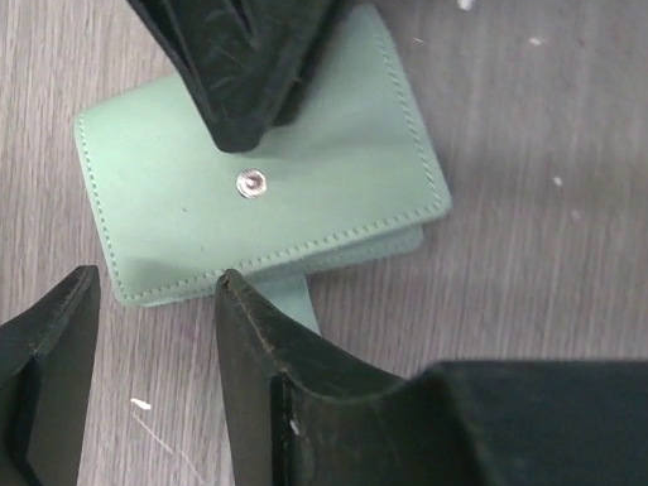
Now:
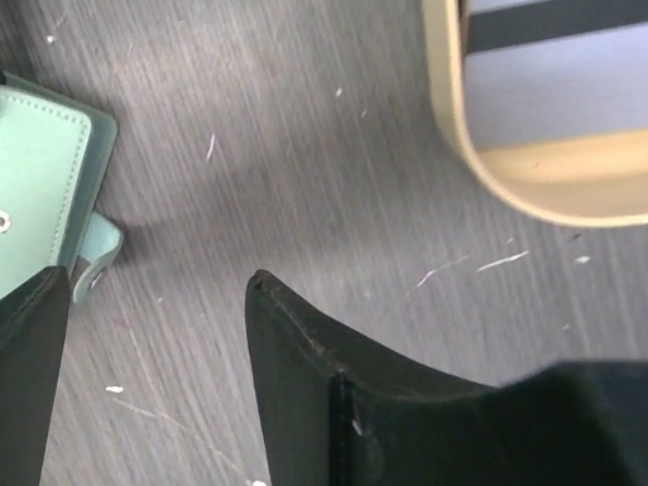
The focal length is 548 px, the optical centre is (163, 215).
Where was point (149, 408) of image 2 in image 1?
[171, 441]
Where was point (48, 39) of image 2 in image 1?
out of view
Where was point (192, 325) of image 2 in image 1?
hidden
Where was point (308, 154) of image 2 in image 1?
[495, 233]
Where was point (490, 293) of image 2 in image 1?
hidden
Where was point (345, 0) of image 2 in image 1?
[611, 90]
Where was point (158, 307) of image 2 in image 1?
hidden
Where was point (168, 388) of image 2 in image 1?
[206, 427]
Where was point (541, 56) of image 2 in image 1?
out of view
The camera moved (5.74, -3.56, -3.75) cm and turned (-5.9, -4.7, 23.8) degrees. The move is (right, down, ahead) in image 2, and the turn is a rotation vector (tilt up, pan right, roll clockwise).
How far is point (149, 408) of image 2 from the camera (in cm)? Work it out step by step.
Match in image 1: (171, 441)
Lens distortion: small
Corrected for the turn = (171, 441) rotated by (5.9, 4.7, -23.8) degrees = (291, 350)
Parallax in x = 291 - 149 = 142 px
Pixels from centre = 291 - 163 = 128 px
Depth = (focal length * move right - pixels from centre * move ahead) / parallax = (548 * 5.74 - 128 * (-3.75)) / 142 = (3145.52 - (-480)) / 142 = 3625.52 / 142 = 25.5 cm
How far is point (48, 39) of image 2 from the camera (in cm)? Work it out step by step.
Match in image 1: out of view, so can't triangulate
Depth ~ 21.6 cm
